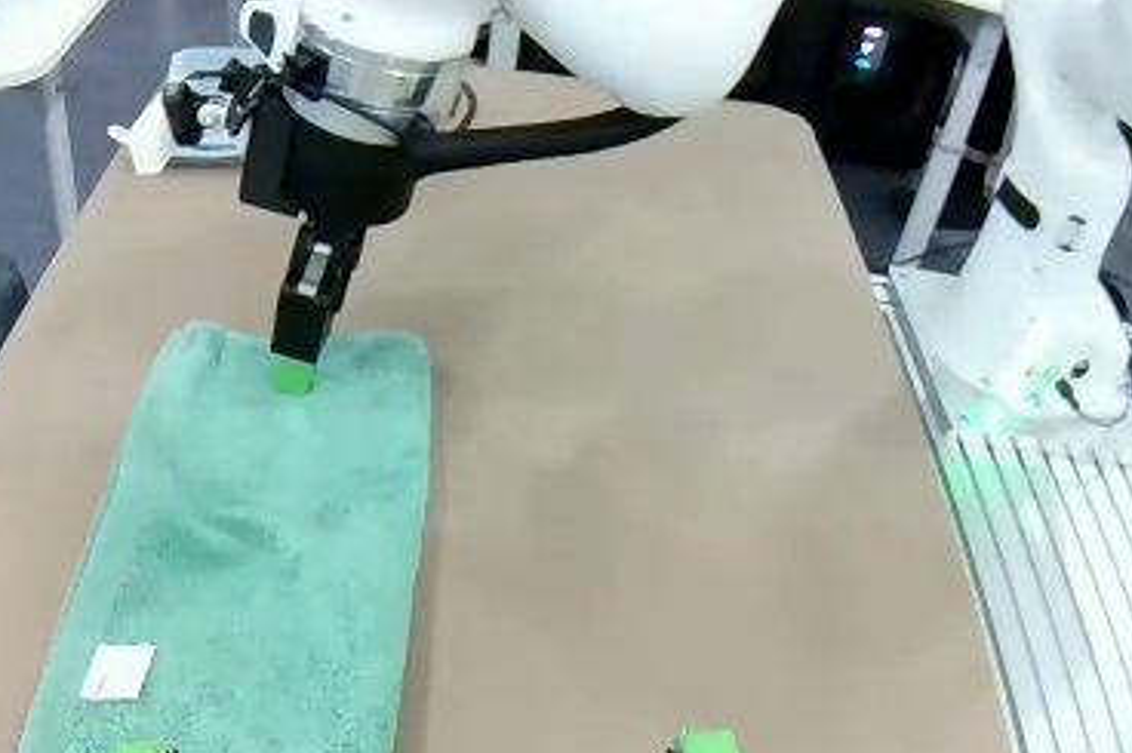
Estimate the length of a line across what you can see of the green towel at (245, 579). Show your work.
Physical size ~ 16.9 cm
Edges: (88, 555), (410, 606)
Apparent size = sqrt((410 - 88)**2 + (606 - 555)**2) = 326 px
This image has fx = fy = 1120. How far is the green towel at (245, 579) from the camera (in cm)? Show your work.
Distance = focal length * physical size / apparent size = 1120 * 16.9 / 326 = 58.1 cm
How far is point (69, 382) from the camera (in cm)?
65.9
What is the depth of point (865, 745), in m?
0.515
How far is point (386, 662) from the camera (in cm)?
53.1
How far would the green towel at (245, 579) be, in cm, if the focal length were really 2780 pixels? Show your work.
Distance = focal length * physical size / apparent size = 2780 * 16.9 / 326 = 144.1 cm
